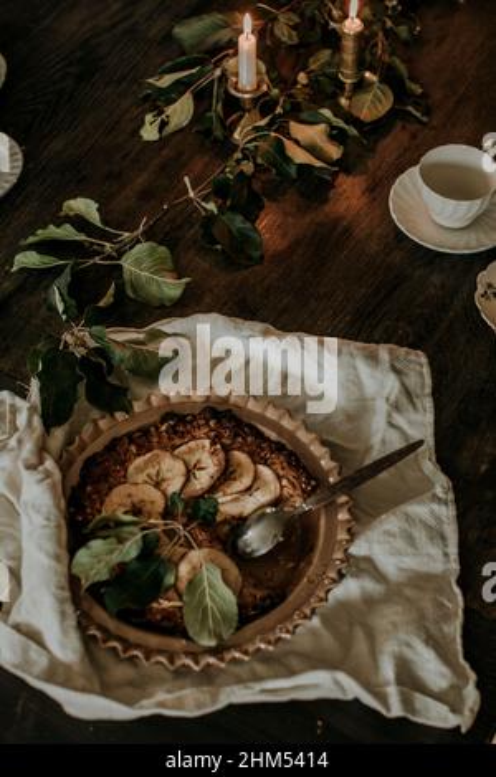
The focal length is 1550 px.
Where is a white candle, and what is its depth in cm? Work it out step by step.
Pixel: (247, 57)
Endpoints: (247, 14), (247, 91)
Span in pixels = 91 − 14 = 77 px
Actual span ≈ 8.9 cm
Depth = focal length × actual span ÷ span in pixels = 1550 × 8.9 ÷ 77 = 179.2 cm
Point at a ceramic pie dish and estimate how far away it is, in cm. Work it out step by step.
Pixel: (300, 549)
Endpoints: (217, 397), (233, 658)
Span in pixels = √((233 − 217)² + (658 − 397)²) = 261 px
Actual span ≈ 25.1 cm
Depth = focal length × actual span ÷ span in pixels = 1550 × 25.1 ÷ 261 = 149.1 cm
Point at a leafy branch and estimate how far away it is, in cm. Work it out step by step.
Pixel: (154, 569)
Endpoints: (85, 531), (237, 609)
Span in pixels = √((237 − 85)² + (609 − 531)²) = 171 px
Actual span ≈ 15.7 cm
Depth = focal length × actual span ÷ span in pixels = 1550 × 15.7 ÷ 171 = 142.3 cm
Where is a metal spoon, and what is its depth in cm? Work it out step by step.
Pixel: (280, 518)
Endpoints: (235, 546), (422, 440)
Span in pixels = √((422 − 235)² + (546 − 440)²) = 215 px
Actual span ≈ 20.4 cm
Depth = focal length × actual span ÷ span in pixels = 1550 × 20.4 ÷ 215 = 147.1 cm
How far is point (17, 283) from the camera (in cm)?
170.3
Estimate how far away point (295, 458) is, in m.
1.52
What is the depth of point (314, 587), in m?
1.46
